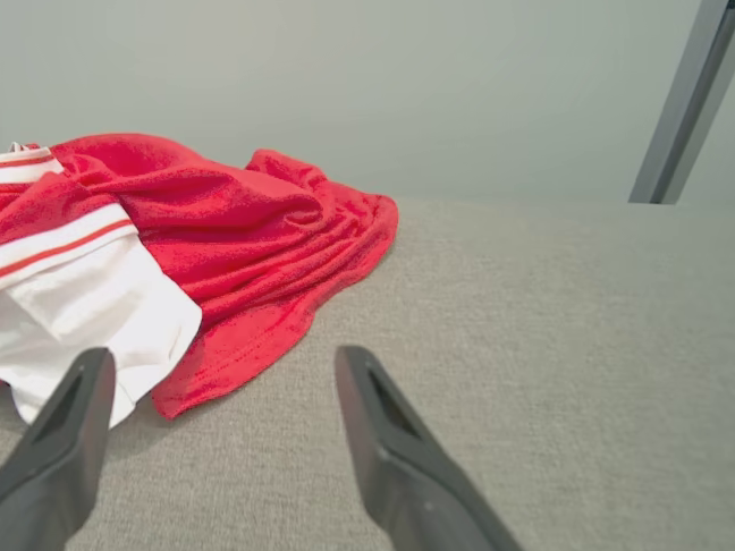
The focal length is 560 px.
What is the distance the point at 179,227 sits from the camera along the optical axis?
0.269 metres

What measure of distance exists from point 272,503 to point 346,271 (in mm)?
144

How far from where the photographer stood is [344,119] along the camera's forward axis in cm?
59.4

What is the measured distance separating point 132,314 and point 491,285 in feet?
0.639

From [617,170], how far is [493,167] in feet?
0.419

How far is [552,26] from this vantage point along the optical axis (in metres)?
0.570

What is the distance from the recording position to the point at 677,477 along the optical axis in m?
0.235

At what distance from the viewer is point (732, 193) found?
0.691 meters

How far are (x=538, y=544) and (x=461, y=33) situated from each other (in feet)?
1.582

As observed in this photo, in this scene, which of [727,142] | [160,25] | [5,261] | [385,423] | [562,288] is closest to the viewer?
[385,423]

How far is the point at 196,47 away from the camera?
534mm

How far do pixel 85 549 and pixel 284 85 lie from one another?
0.487 metres

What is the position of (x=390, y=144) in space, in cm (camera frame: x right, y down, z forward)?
(2.1, -13.9, 61.6)

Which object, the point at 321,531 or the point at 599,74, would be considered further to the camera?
the point at 599,74

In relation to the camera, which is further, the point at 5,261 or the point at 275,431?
the point at 275,431

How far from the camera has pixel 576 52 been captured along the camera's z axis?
0.586 m

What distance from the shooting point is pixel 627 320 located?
309 millimetres

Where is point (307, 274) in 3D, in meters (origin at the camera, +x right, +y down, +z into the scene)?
(-0.032, 0.000, 0.295)

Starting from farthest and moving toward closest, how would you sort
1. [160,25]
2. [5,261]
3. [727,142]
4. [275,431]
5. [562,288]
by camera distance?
[727,142], [160,25], [562,288], [275,431], [5,261]

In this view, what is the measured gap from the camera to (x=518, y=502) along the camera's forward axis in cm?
21.9

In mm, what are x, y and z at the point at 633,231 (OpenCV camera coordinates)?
(160, -27, 387)

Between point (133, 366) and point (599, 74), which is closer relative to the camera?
point (133, 366)

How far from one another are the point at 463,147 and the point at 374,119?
10.0 cm
